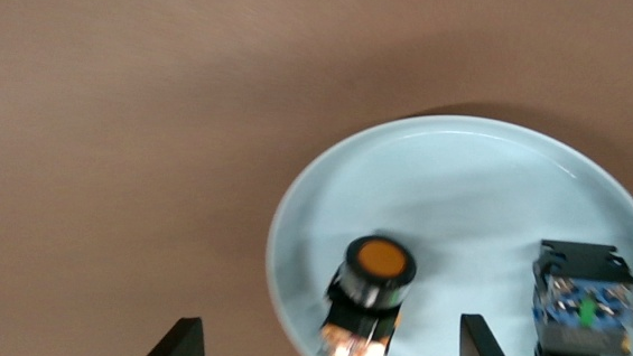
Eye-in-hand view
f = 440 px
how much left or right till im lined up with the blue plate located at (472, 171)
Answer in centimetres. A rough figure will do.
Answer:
6 centimetres to the right.
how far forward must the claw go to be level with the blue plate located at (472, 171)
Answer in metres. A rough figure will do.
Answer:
0.04 metres.
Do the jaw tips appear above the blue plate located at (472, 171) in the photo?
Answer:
No.
